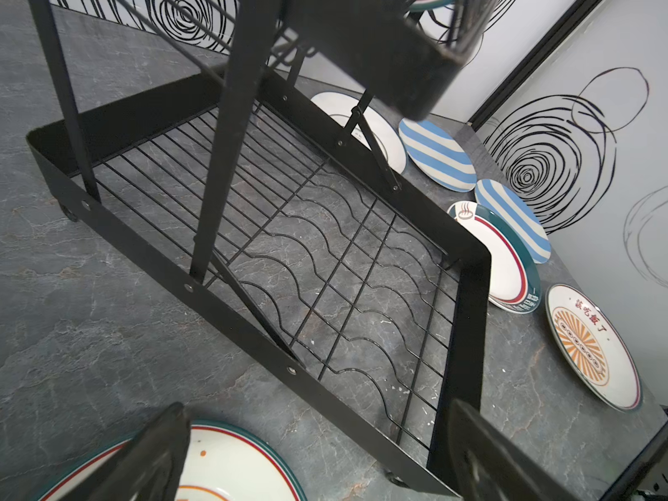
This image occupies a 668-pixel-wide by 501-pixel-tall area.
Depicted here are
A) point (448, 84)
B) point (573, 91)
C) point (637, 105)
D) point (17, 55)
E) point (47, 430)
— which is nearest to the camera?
point (448, 84)

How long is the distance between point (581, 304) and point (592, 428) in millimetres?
213

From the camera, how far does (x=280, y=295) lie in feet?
0.929

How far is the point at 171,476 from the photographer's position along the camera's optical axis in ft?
0.261

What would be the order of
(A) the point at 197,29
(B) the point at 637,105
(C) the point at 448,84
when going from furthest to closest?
(B) the point at 637,105 > (A) the point at 197,29 > (C) the point at 448,84

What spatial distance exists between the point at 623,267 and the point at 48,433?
2.865 ft

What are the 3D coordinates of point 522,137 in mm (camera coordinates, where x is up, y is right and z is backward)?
(269, 478, -739)

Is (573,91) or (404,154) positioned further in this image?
(573,91)

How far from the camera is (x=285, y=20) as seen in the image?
76 millimetres

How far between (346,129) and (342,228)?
123 mm

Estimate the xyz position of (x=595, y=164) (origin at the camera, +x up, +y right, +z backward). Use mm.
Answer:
(170, 551, -622)

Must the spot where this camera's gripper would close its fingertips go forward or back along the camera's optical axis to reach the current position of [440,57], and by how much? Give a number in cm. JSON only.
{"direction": "back", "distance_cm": 2.5}

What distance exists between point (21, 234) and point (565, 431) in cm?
63.5

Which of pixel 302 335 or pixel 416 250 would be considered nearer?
pixel 302 335

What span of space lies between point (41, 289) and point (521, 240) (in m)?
0.670

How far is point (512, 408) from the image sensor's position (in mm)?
364

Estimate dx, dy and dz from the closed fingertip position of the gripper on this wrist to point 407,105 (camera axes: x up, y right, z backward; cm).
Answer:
(8.8, 2.5, 1.7)

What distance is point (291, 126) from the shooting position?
1.356 feet

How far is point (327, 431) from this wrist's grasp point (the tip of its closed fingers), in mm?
184

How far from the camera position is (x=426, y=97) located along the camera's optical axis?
7.6 centimetres

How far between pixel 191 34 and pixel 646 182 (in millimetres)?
853

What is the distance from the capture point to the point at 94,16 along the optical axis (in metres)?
0.382

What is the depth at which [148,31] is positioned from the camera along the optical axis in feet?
1.354

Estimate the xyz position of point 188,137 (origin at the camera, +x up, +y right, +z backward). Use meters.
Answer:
(0.128, -0.175, -0.330)

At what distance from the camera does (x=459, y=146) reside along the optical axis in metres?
0.657

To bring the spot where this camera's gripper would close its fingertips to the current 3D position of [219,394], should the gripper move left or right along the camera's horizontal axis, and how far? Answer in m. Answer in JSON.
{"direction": "left", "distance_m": 0.090}

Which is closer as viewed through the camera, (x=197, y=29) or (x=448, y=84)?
(x=448, y=84)
